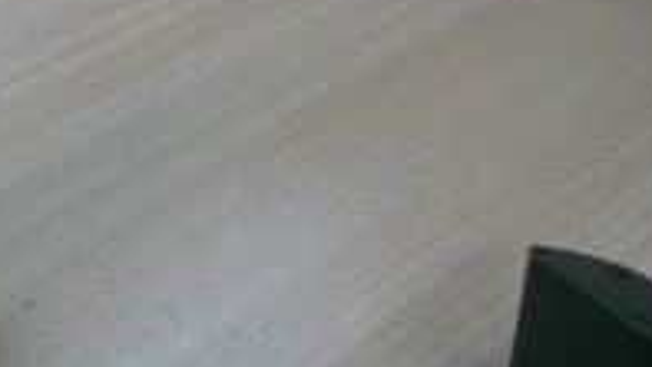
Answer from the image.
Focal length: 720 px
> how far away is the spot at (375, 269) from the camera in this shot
Depth: 15.9 centimetres.
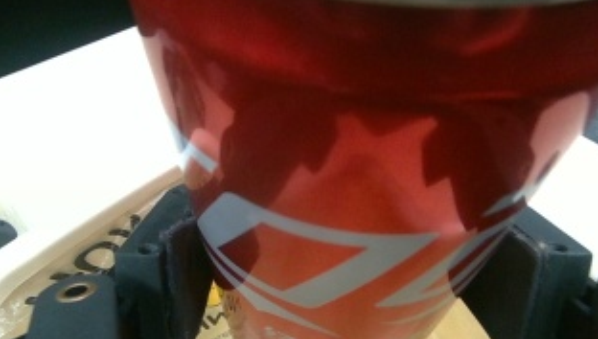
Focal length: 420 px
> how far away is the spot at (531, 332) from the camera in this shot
Depth: 7.2 centimetres.
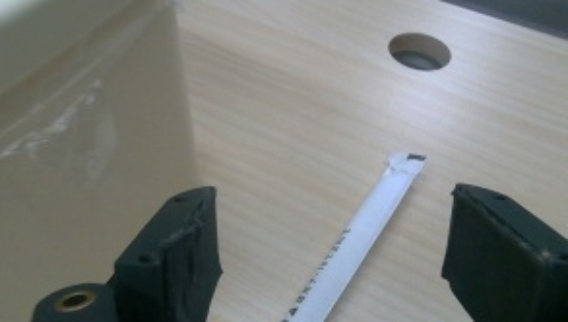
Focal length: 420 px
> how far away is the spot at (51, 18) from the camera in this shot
Depth: 11.2 centimetres.
